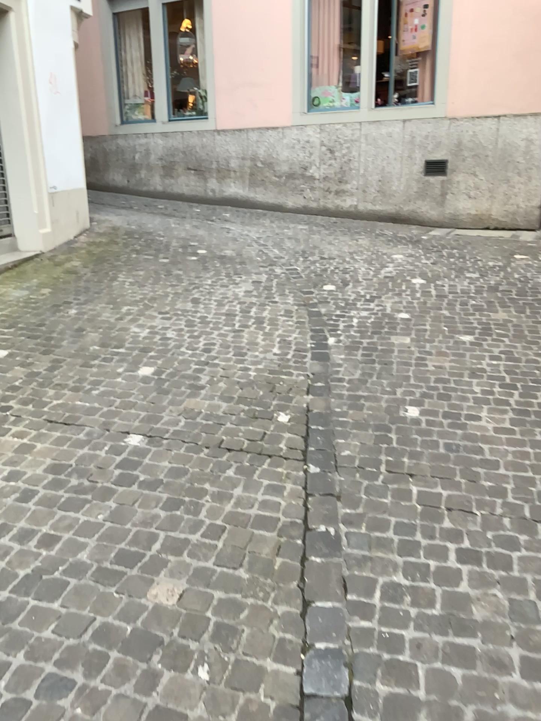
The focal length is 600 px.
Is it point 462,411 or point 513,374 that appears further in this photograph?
point 513,374

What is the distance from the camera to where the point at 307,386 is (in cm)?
337

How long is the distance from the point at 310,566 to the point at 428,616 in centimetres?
42

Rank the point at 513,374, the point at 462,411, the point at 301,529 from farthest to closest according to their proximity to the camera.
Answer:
1. the point at 513,374
2. the point at 462,411
3. the point at 301,529

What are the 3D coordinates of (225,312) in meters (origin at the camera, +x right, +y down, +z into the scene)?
(-0.33, -0.30, 4.48)

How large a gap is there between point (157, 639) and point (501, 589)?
108cm

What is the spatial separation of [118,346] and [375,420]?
1781 millimetres

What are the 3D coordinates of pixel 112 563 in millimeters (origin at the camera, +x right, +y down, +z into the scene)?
(-531, 714, 2045)

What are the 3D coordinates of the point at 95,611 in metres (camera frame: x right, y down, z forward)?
(-0.53, 0.79, 1.85)

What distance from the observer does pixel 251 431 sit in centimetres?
291

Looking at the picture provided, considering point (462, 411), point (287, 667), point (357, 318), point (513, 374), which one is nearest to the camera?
point (287, 667)

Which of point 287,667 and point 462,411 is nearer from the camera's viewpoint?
point 287,667

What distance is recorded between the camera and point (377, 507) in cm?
234

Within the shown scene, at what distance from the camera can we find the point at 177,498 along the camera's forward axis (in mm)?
2396

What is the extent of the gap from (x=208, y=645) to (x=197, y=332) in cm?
258

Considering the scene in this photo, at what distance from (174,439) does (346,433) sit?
81cm

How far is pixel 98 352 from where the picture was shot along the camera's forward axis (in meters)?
3.80

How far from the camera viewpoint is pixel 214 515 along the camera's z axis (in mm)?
2301

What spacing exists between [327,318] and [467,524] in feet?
7.67

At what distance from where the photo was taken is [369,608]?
1.87m

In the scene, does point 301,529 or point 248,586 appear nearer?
point 248,586

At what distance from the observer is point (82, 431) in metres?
2.88

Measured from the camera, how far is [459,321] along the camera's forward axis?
4242 mm
